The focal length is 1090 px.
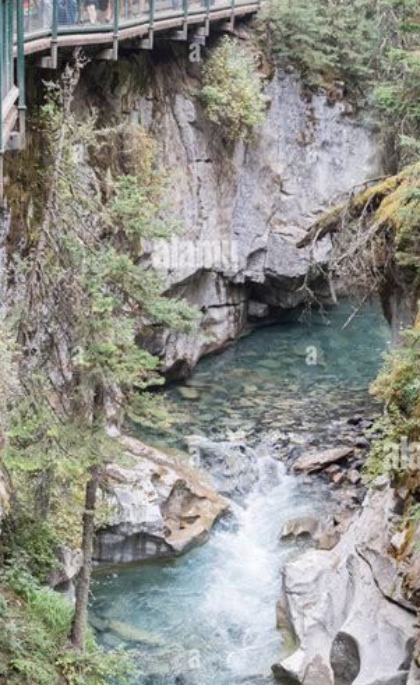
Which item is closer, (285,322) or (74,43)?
(74,43)

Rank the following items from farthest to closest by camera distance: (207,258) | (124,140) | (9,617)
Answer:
(207,258) → (124,140) → (9,617)

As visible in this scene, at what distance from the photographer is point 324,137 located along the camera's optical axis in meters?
29.0

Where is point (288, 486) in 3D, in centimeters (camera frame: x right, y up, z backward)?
(145, -267, -2043)

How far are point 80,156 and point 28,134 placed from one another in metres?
2.41

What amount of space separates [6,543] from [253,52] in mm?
16700

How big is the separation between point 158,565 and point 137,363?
506 cm

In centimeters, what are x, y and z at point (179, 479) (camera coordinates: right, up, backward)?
(-54, -239, -1922)

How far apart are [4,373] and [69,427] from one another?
7.62 ft

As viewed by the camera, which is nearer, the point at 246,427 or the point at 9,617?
the point at 9,617

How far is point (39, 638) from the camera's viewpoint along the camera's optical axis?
13.5 metres

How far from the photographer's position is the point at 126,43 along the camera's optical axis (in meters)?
20.2

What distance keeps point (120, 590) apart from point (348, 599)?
4117 millimetres

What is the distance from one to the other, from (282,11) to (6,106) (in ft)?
60.5

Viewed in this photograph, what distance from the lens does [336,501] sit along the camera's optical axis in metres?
19.5

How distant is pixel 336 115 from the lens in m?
28.9

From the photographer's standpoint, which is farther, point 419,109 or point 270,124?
point 270,124

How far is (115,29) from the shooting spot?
59.1 ft

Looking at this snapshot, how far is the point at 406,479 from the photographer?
14.0 metres

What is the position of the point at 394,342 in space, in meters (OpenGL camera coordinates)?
(3.44, 0.00, -20.38)

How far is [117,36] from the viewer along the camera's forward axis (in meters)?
18.2

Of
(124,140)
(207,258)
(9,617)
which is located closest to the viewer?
(9,617)

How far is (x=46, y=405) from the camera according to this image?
581 inches
